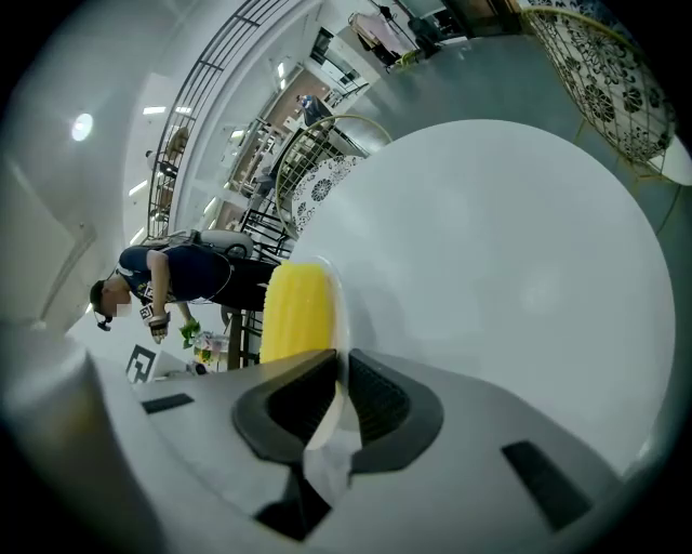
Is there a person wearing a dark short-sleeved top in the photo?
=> Yes, there is.
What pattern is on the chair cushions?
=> Dark flowers on white
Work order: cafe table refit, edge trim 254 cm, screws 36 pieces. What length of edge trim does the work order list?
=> 254 cm
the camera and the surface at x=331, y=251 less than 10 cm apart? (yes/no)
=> No
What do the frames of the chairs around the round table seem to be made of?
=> They seem to be made of thin metal.
